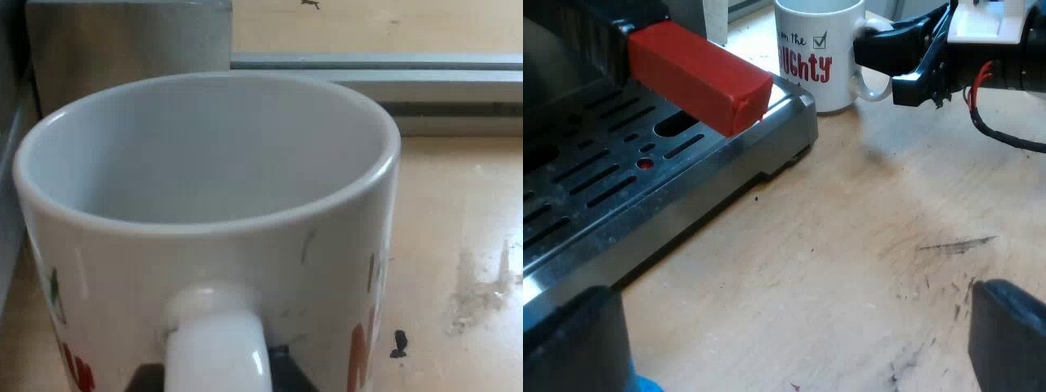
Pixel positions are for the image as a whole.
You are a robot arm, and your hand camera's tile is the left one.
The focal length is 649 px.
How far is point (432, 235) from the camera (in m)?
0.27
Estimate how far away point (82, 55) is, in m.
0.25
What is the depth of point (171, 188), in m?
0.18
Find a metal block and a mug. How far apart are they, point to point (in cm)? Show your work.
Metal block: at (130, 35), depth ≈ 24.8 cm
Mug: at (205, 205), depth ≈ 19.1 cm
Difference across the image ≈ 7.5 cm
Depth difference = 24.8 - 19.1 = 5.7 cm
Distance = sqrt(difference across the image^2 + depth difference^2) = sqrt(7.5^2 + 5.7^2) = 9.4 cm
